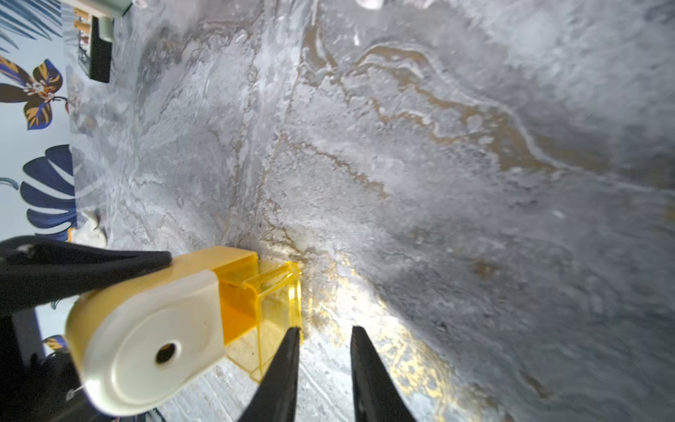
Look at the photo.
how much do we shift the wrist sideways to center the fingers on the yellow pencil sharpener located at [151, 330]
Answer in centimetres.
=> left by 7.4
